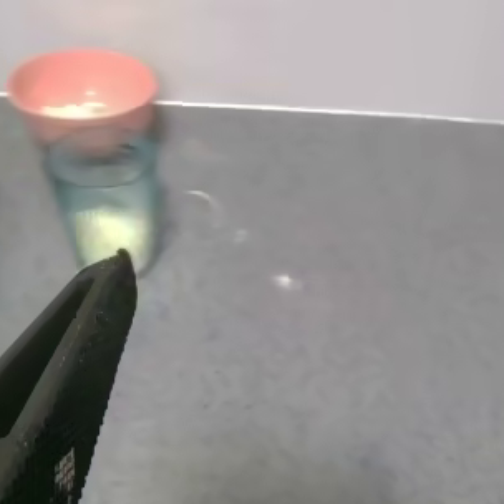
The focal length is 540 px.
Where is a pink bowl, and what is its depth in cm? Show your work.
Location: (80, 90)
Edges: (11, 100), (156, 88)
Apparent span = sqrt((156 - 11)^2 + (100 - 88)^2) = 145 px
Real span ≈ 14.5 cm
Distance = focal length * real span / apparent span = 540 * 14.5 / 145 = 54.0 cm
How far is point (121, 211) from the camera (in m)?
0.414
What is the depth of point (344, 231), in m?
0.553
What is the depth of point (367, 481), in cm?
37.8
